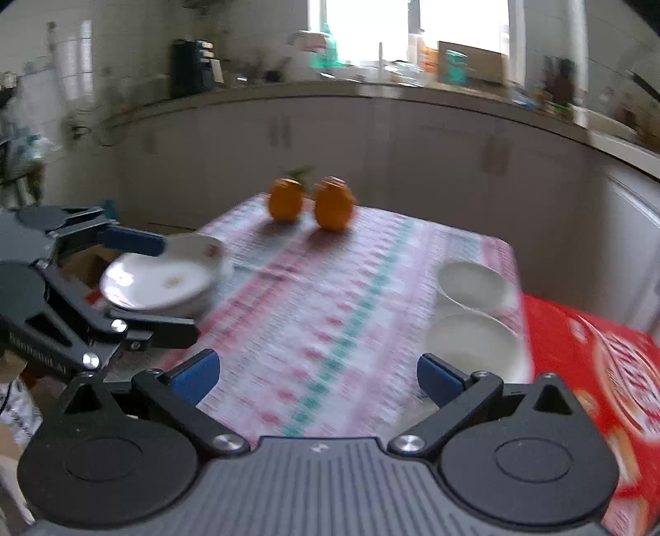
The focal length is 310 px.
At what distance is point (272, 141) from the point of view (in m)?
1.18

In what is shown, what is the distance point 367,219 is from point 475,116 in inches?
26.41

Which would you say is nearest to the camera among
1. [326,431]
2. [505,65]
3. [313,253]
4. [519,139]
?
[326,431]

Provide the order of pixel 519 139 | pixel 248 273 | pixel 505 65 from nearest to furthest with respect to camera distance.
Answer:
pixel 248 273 < pixel 519 139 < pixel 505 65

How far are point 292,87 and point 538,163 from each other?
0.95 m

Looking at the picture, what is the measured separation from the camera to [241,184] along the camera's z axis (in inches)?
53.19

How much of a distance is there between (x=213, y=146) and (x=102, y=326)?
4.610 feet

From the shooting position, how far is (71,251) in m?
0.16

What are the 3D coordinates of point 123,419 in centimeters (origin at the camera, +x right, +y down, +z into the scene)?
(-4.6, 3.2, 5.6)

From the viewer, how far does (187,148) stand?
1.33m

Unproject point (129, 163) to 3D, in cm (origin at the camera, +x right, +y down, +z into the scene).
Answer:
(-118.3, -74.5, 152.8)

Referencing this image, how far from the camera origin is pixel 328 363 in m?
0.30

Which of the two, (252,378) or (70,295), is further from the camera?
(252,378)

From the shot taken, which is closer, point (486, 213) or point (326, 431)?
point (326, 431)

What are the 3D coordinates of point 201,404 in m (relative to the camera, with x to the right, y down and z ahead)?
(-0.110, 0.113, 0.255)

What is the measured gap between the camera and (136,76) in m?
1.33

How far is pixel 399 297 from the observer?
39.3cm

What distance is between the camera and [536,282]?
105.2 centimetres

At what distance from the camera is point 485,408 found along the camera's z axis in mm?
71

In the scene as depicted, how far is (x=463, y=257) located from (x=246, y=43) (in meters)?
1.74

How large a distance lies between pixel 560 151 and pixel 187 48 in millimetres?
1648

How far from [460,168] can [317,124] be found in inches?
21.99

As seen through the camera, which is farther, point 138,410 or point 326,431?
point 326,431
